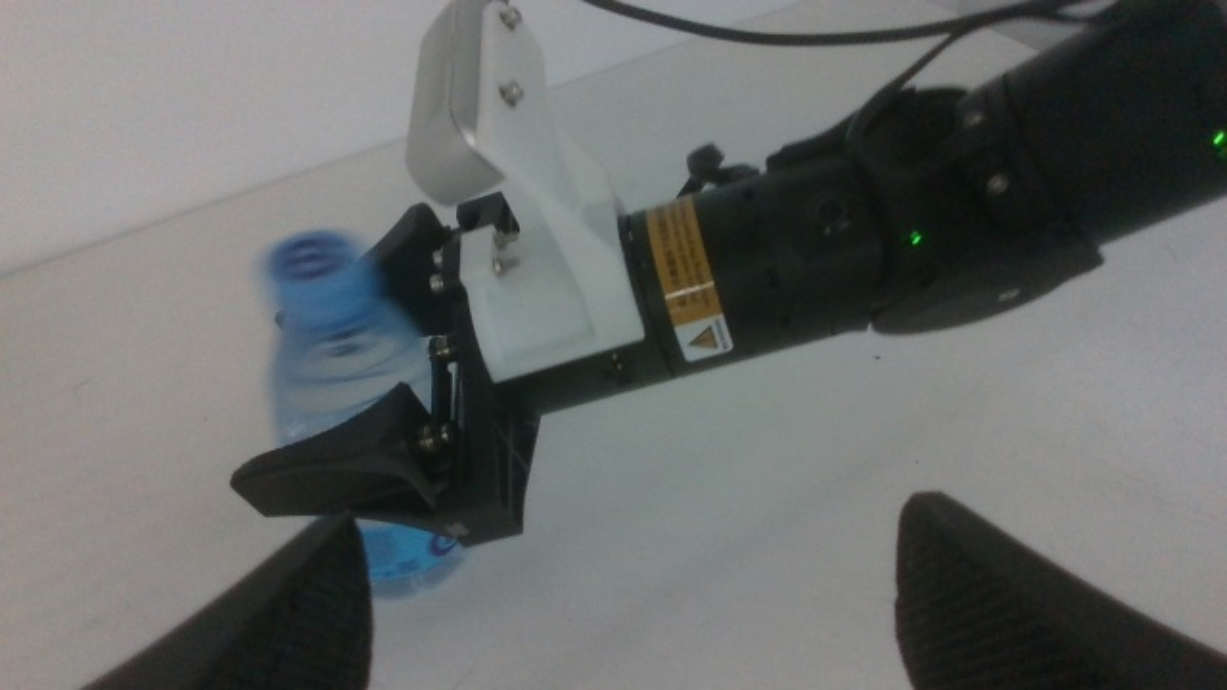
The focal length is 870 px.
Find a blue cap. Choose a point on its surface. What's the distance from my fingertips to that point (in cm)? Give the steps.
Where the fingertips would meet: pixel (642, 571), depth ≈ 11.9 cm
Blue cap: pixel (326, 280), depth ≈ 26.4 cm
Ahead = object depth - fingertip depth = 26.4 - 11.9 = 14.5 cm
Right of the fingertips ≈ -9.1 cm
Down from the fingertips ≈ -5.1 cm
Total distance = √(ahead² + right² + down²) = √(14.5² + (-9.1)² + (-5.1)²) = 17.9 cm
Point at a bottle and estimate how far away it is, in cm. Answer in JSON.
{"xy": [351, 347], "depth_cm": 27.4}
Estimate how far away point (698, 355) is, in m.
0.268
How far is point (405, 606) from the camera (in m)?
0.375
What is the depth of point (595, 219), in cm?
24.2
